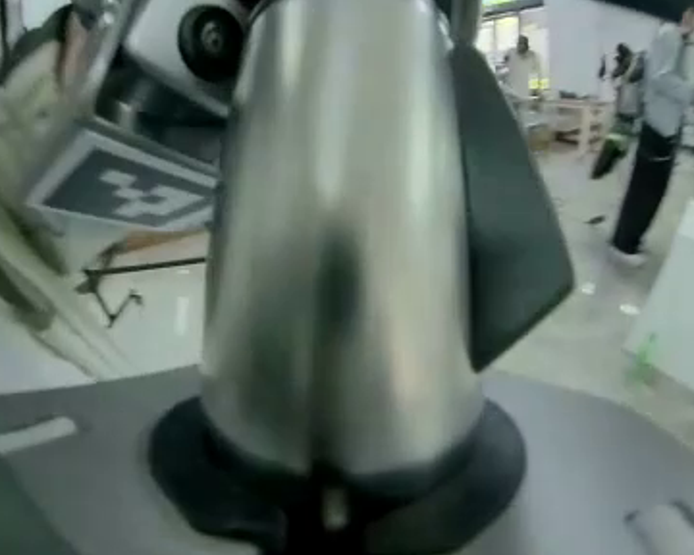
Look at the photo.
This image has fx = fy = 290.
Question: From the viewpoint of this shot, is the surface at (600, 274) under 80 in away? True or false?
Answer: True.

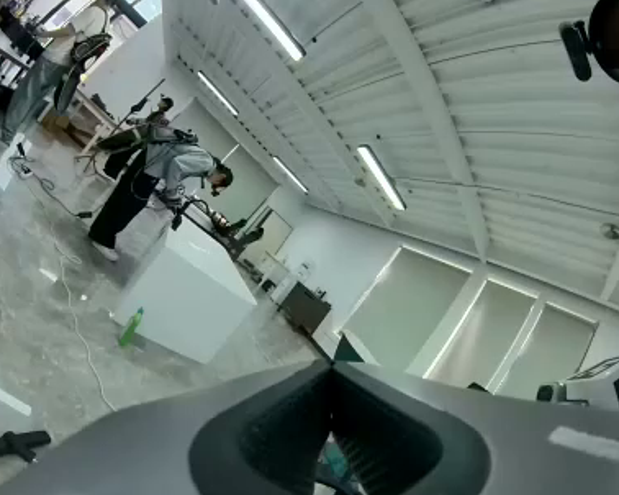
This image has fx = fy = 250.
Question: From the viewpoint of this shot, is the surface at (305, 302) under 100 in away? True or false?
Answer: False.

